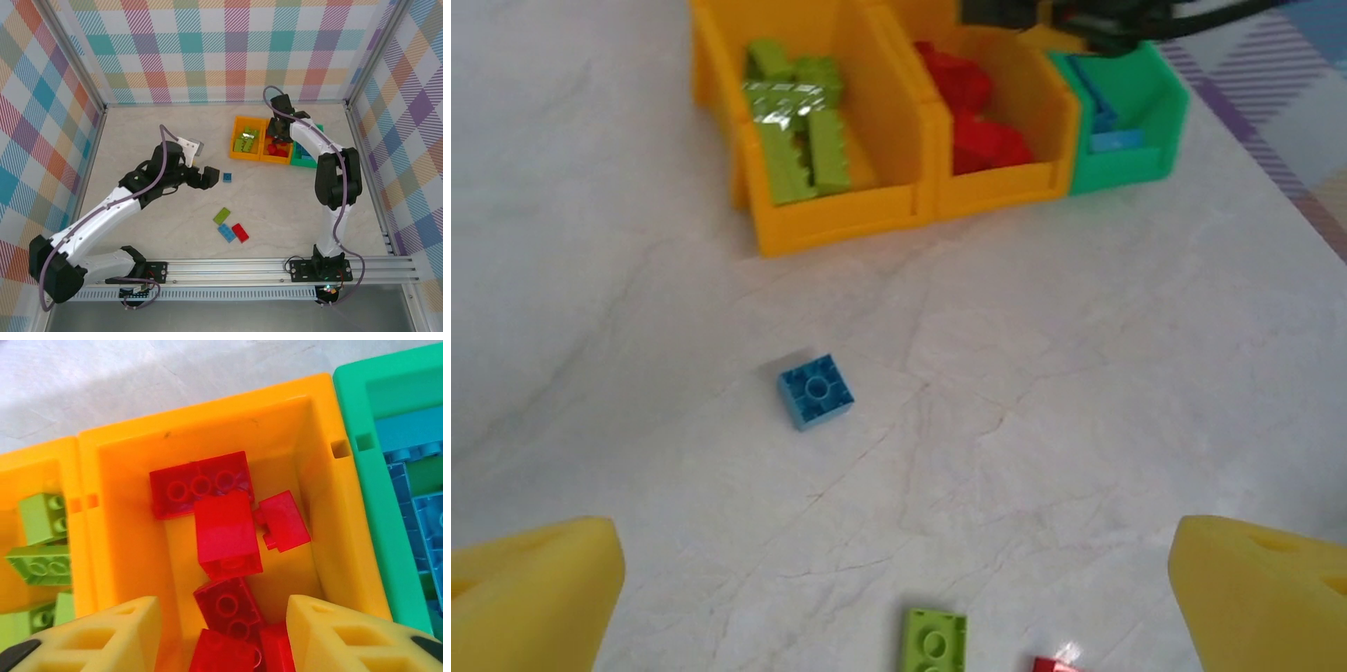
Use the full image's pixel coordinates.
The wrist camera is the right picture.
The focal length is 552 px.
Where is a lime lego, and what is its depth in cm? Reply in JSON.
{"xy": [935, 646], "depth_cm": 28.0}
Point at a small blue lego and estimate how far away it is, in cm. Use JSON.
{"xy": [817, 391], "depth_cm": 31.0}
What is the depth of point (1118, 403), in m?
0.388
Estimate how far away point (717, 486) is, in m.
0.288
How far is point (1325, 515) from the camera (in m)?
0.403
